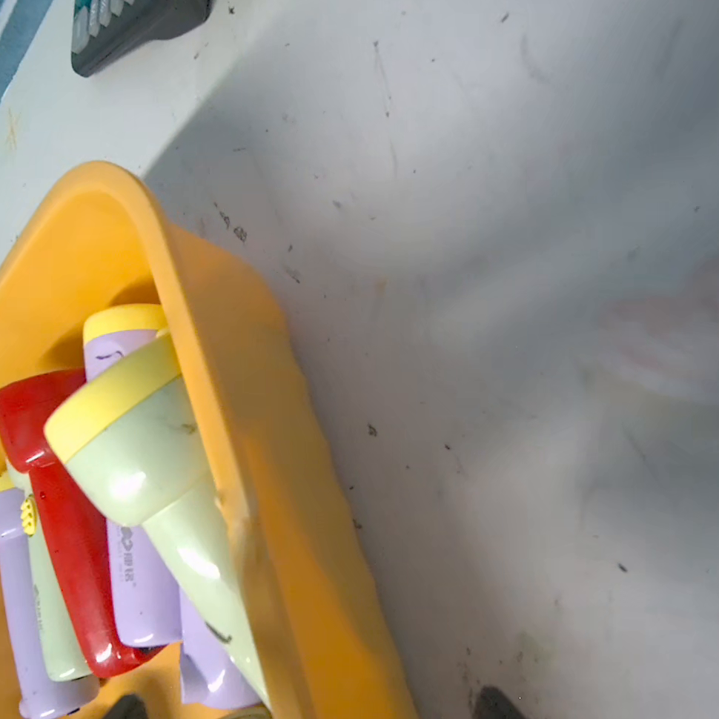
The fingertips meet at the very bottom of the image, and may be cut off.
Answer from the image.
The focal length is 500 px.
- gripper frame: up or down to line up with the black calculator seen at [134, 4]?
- up
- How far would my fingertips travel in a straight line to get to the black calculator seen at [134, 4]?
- 27.9cm
